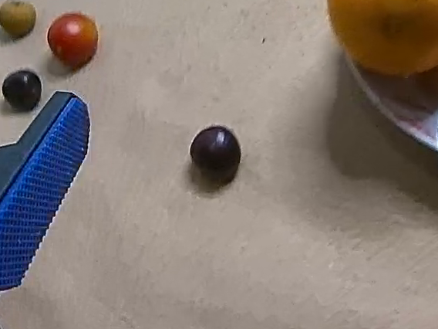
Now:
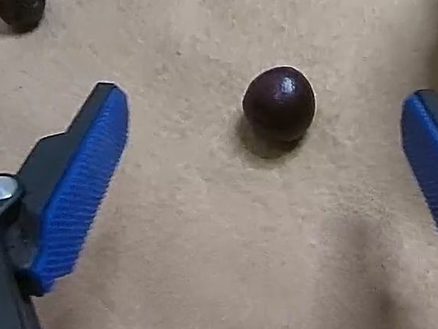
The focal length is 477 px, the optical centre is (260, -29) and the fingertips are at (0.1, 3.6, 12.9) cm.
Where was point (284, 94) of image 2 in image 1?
[217, 144]
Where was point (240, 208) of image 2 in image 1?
[190, 226]
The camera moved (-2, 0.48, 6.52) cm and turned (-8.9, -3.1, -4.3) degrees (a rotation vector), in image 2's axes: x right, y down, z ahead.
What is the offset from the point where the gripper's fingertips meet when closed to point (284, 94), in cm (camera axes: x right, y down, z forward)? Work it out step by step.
In image 1: (217, 144)
Lens distortion: too large to triangulate
Depth: about 14.5 cm
Right of the camera = (x - centre x) * depth / focal length = (284 - 260) * 14.5 / 477 = 0.7 cm
Down from the camera = (y - centre y) * depth / focal length = (94 - (-29)) * 14.5 / 477 = 3.7 cm
From the fingertips = (right, down, depth) - fingertips = (0.7, 3.7, 14.5) - (0.1, 3.6, 12.9) = (0.6, 0.1, 1.6) cm
If I closed now, would that point be between the fingertips? maybe
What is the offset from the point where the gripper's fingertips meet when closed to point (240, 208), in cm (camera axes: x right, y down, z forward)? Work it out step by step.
In image 1: (190, 226)
Lens distortion: too large to triangulate
Depth: about 13.7 cm
Right of the camera: about -0.6 cm
Down from the camera: about 7.5 cm
From the fingertips = (right, down, depth) - fingertips = (-0.6, 7.5, 13.7) - (0.1, 3.6, 12.9) = (-0.7, 3.9, 0.8) cm
If I closed now, would that point be between the fingertips? no
